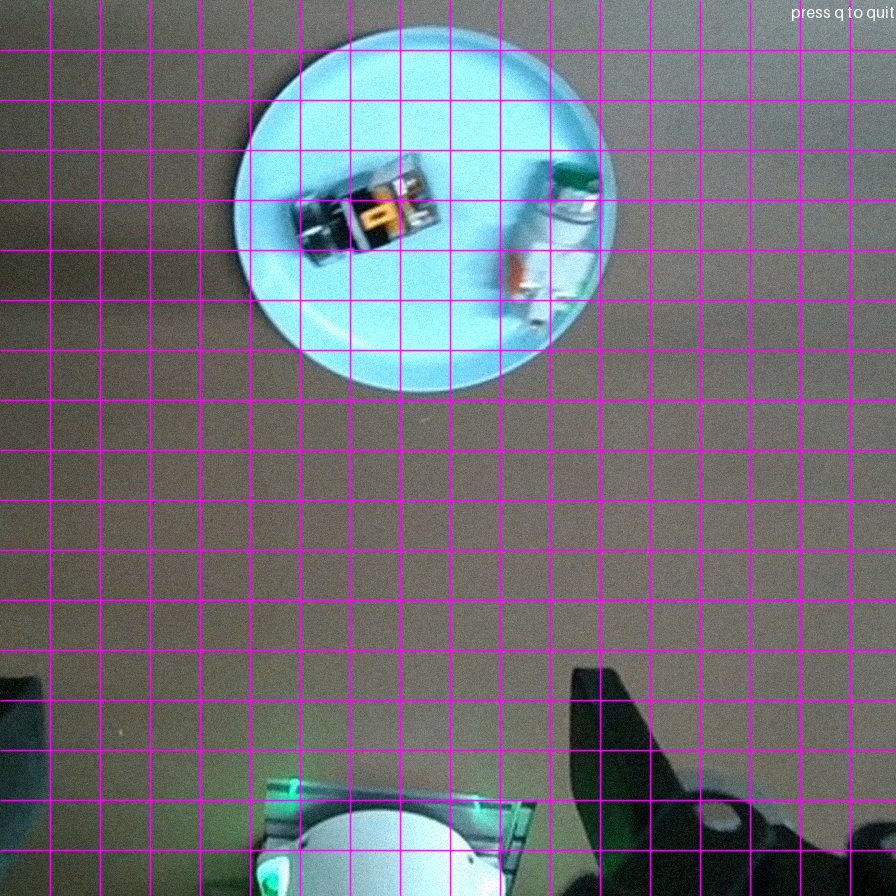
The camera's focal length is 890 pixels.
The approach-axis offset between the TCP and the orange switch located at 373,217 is 10.4 in.
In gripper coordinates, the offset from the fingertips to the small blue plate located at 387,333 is 0.7 in to the right, 1.8 in up and 12.7 in forward.
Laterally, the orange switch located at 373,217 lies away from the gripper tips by 0.4 in to the right.
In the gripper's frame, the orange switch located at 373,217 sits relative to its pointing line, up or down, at 4.1 in up.
